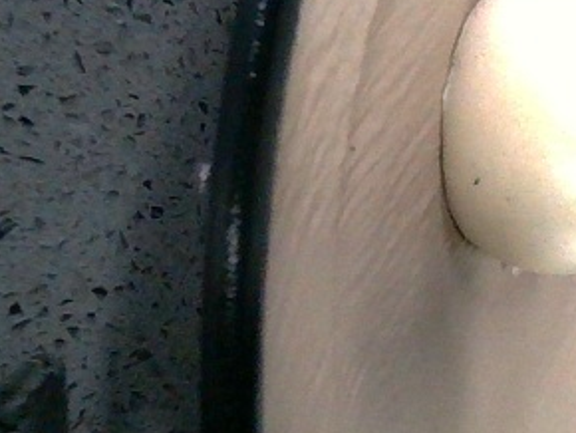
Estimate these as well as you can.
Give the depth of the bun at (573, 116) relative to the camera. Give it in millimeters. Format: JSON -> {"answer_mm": 125}
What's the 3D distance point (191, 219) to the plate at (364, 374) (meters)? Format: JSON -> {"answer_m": 0.038}
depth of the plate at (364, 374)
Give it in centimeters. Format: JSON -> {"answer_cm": 12.9}
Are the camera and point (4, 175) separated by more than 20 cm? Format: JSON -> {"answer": false}
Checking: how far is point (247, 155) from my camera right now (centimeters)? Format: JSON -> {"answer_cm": 6.2}
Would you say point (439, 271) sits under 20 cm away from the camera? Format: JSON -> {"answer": true}
